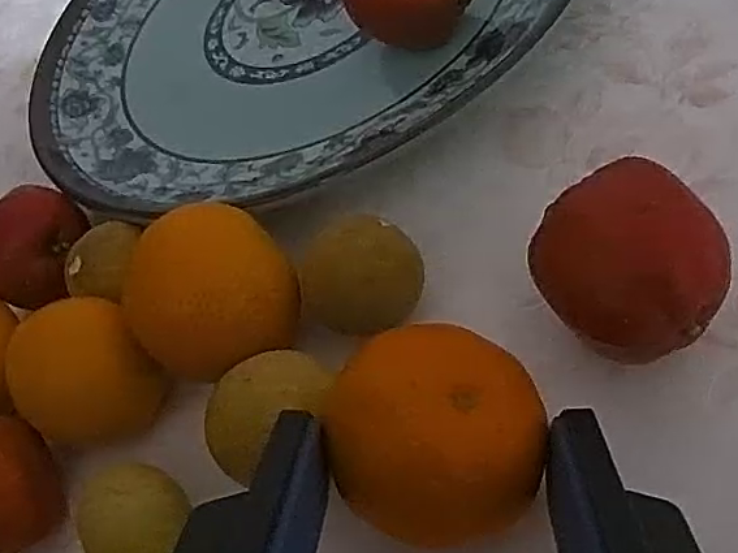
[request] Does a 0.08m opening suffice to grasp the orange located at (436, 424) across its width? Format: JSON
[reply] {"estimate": true}
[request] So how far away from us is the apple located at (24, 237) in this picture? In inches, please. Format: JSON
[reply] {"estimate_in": 6.8}
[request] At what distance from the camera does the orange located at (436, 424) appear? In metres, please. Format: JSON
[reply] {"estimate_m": 0.111}
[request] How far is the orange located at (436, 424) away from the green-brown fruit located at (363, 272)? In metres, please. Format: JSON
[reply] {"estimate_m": 0.042}
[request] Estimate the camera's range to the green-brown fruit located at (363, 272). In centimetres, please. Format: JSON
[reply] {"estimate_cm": 14.6}
